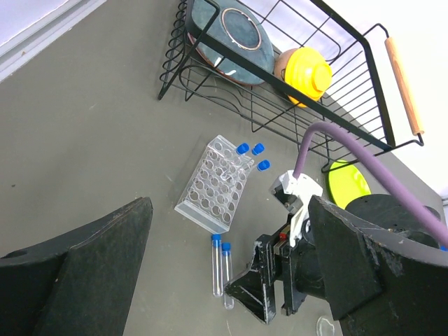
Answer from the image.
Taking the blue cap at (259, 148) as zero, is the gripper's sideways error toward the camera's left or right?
Left.

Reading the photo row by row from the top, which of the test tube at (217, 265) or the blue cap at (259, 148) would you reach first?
The blue cap.

